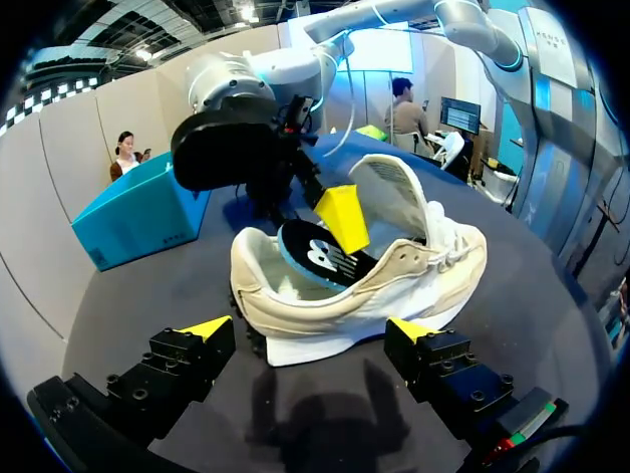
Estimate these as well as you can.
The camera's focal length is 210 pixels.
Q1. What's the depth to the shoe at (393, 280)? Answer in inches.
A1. 5.2in.

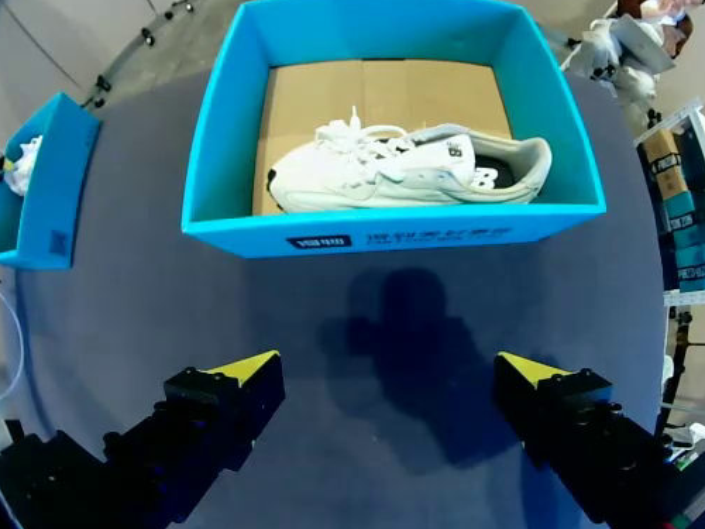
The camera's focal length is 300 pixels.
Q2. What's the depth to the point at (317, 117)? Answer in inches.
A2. 14.2in.

